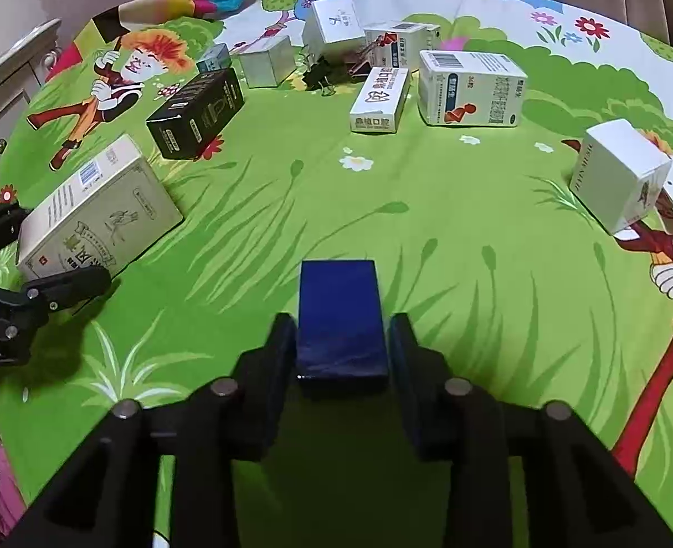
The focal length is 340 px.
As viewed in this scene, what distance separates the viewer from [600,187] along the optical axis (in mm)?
129

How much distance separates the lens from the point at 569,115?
195mm

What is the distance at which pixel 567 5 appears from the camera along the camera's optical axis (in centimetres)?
23.9

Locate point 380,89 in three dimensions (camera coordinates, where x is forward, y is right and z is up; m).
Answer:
(0.211, 0.031, 0.127)

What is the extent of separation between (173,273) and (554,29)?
1.410 ft

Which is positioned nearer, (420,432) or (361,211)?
(420,432)

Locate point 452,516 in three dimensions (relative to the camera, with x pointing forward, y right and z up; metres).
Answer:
(0.047, 0.020, -0.044)

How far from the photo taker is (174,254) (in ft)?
0.573

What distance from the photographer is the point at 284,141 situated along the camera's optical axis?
22.0 cm

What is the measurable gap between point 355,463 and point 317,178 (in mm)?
148

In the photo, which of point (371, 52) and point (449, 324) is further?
point (371, 52)

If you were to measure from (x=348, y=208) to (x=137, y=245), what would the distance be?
0.124 m

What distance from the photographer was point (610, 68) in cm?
20.8

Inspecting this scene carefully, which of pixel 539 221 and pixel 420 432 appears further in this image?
pixel 539 221

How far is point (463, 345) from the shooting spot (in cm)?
12.3

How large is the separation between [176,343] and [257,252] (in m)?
0.060

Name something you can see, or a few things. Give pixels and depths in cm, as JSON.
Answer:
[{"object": "dark blue box", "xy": [343, 320], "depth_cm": 11.0}]

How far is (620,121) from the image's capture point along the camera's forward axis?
0.122 meters
